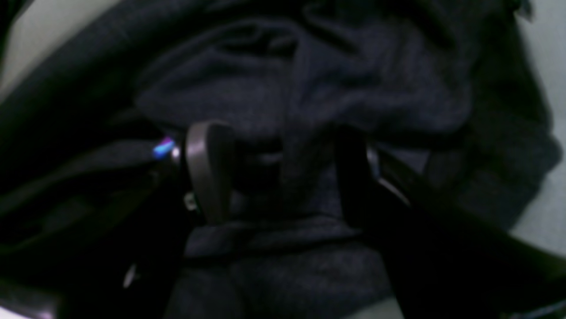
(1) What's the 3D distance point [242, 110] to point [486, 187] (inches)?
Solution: roughly 5.0 in
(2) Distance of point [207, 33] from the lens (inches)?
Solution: Roughly 5.2 in.
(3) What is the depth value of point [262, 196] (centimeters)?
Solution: Roughly 12.9 cm from the viewpoint.
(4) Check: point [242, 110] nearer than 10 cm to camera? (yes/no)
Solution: No.
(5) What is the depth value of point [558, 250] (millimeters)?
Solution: Maybe 131 mm.
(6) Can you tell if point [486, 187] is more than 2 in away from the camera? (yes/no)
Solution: Yes.
